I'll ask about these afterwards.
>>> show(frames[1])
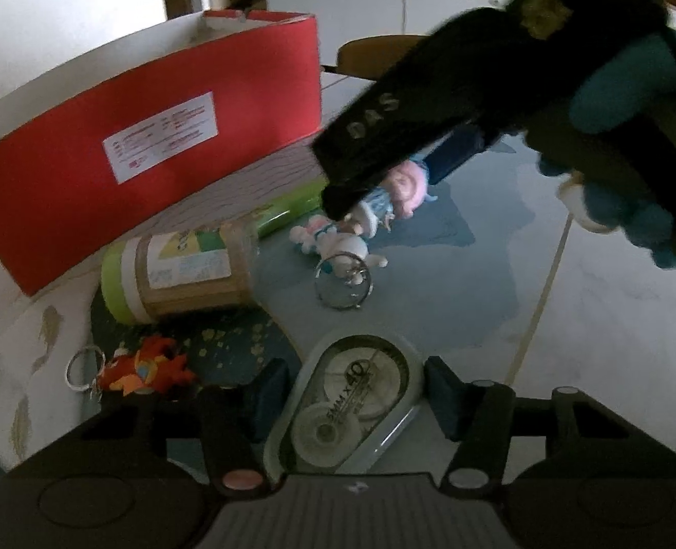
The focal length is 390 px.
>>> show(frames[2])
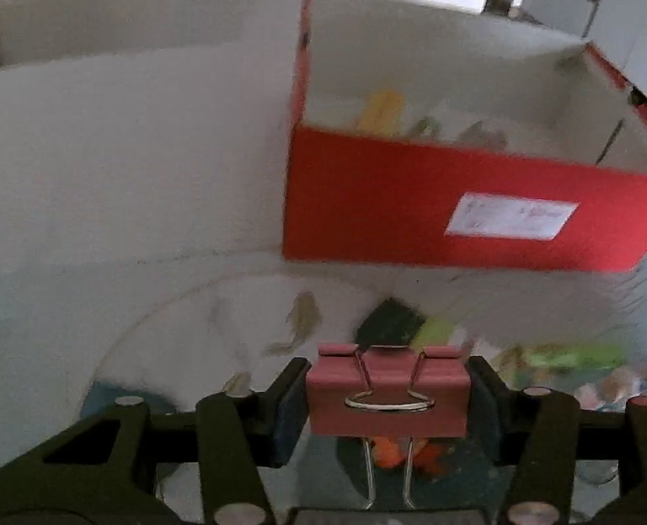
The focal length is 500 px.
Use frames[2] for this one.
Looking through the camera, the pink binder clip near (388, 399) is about 13.2 cm away.
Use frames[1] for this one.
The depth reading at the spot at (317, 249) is 20.3 cm.
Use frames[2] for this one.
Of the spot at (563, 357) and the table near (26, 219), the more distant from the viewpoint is the table near (26, 219).
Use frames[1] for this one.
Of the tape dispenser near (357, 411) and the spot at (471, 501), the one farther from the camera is the tape dispenser near (357, 411).
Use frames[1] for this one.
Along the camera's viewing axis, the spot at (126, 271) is 15.3 cm out.
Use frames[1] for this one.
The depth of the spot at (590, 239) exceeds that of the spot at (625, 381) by 6.7 cm.
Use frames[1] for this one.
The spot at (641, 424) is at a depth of 12.6 cm.
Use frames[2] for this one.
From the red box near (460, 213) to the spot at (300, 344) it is 11.9 cm.
